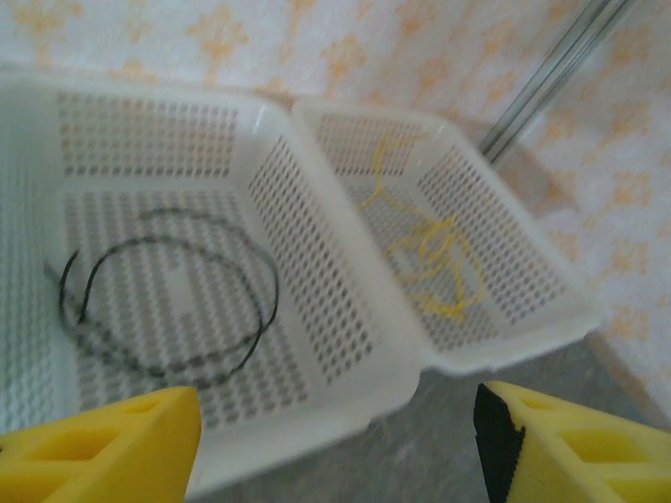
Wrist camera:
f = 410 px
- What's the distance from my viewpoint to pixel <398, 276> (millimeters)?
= 496
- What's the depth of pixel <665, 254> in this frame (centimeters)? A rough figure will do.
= 53
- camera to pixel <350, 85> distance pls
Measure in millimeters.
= 501
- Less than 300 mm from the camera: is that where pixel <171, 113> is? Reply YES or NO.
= NO
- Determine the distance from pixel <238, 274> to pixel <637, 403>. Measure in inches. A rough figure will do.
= 22
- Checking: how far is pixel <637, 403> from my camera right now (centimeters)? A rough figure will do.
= 55
